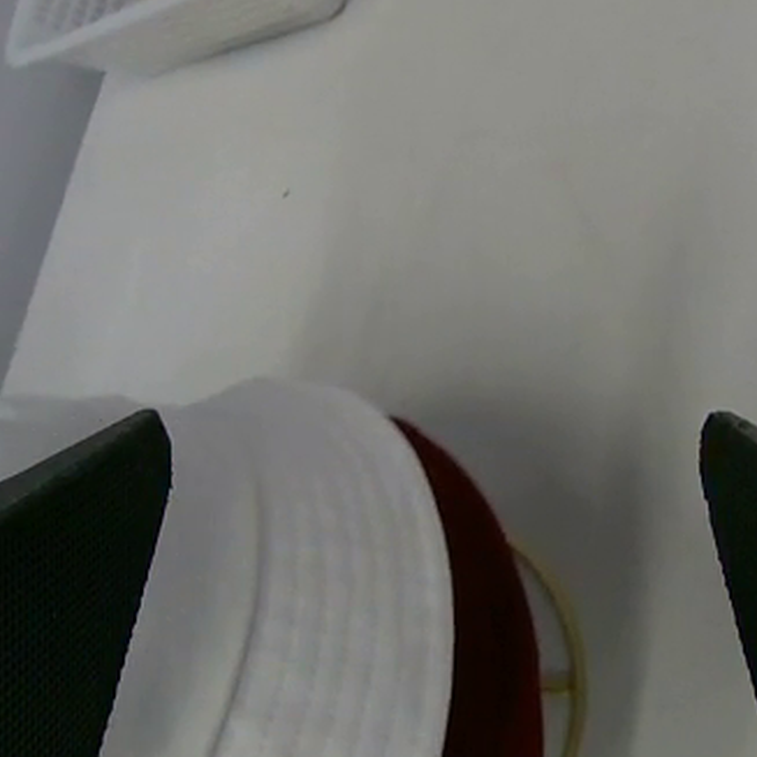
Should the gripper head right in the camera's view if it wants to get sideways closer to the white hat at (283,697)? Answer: no
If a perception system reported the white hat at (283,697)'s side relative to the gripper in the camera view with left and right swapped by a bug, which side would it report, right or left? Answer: right
